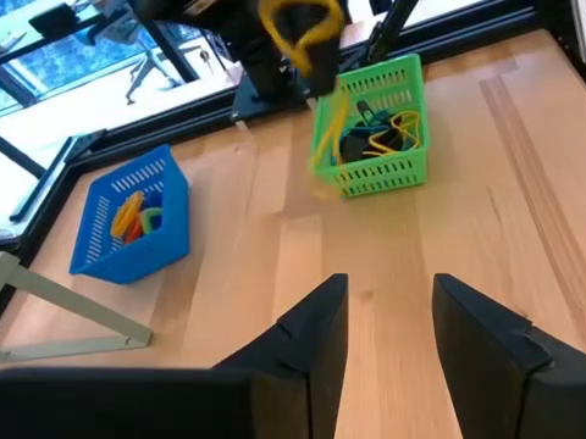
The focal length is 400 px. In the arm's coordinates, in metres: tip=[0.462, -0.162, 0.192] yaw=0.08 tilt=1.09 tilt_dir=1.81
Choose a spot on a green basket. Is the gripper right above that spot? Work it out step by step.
Green basket: pixel (382, 121)
Where the gripper would land: below the picture
Offset right in the picture ≈ -0.027 m
Offset up in the picture ≈ 0.307 m
Picture right, in the arm's axes = (cos(yaw), sin(yaw)) = (cos(0.08), sin(0.08)) = (0.997, 0.080)
Picture up, in the arm's axes = (-sin(yaw), cos(yaw)) = (-0.080, 0.997)
Move = offset right × picture right + offset up × picture up = -0.027 × (0.997, 0.080) + 0.307 × (-0.080, 0.997) = (-0.051, 0.304) m
New position = tip + move = (0.462, -0.162) + (-0.051, 0.304) = (0.411, 0.142) m
Distance to move = √((-0.051)² + 0.304²) = 0.308 m
Lined up (within 0.02 m)? 0.308 ≥ 0.02, so no
